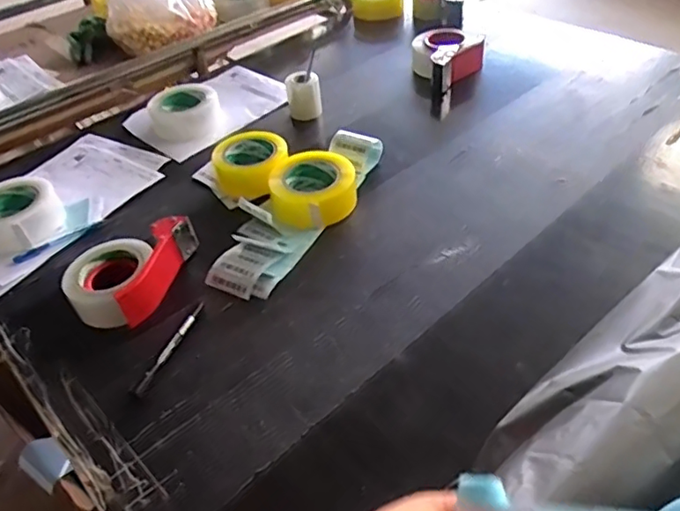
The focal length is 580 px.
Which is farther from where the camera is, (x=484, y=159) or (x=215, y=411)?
(x=484, y=159)

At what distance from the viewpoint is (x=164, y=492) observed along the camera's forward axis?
1.843 feet

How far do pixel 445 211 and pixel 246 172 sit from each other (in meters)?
0.305

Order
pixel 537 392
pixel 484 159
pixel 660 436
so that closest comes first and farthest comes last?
pixel 660 436 < pixel 537 392 < pixel 484 159

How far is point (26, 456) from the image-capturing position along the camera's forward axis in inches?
40.93

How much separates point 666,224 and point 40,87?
3.579 feet

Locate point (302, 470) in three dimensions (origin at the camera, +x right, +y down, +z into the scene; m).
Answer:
(-0.036, 0.209, 0.564)

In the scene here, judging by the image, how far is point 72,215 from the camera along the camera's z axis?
89.5cm

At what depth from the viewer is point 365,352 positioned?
2.165 feet

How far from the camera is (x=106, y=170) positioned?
3.279 feet

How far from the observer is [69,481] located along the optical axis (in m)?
1.042

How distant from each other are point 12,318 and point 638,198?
0.861 metres

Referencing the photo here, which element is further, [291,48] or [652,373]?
[291,48]

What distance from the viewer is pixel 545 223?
80.2 cm

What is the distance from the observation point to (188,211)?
2.908 feet

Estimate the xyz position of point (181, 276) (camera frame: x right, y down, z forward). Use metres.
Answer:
(-0.210, 0.027, 0.773)

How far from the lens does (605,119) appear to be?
98.8cm

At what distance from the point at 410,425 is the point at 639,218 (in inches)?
17.41

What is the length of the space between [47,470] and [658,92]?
126.5 cm

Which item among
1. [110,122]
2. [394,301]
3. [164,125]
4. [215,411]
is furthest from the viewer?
[110,122]

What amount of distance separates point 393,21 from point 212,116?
62.3 centimetres

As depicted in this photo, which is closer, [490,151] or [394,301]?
[394,301]

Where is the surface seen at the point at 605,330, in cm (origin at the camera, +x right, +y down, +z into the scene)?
(26.8, 7.6, 58.8)
